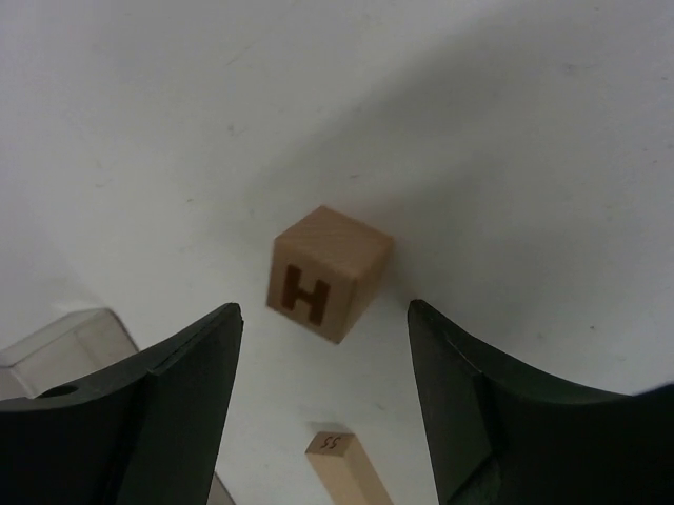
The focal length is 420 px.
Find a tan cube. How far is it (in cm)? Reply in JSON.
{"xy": [331, 258], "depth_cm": 12.8}
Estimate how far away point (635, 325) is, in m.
0.12
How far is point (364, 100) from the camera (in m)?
0.13
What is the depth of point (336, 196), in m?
0.15
